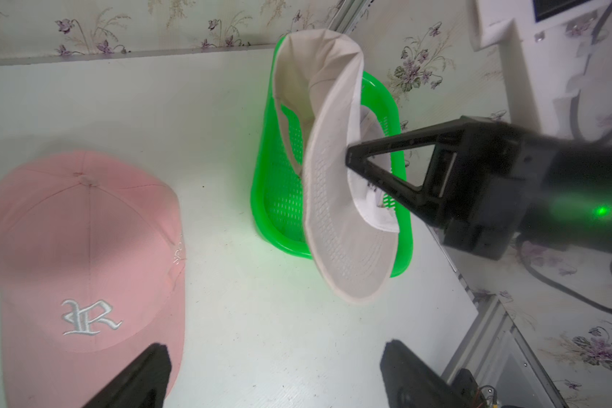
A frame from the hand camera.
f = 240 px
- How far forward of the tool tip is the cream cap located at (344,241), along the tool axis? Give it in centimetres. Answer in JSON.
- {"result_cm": 10.9}
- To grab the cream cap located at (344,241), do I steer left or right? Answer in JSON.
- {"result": "right"}
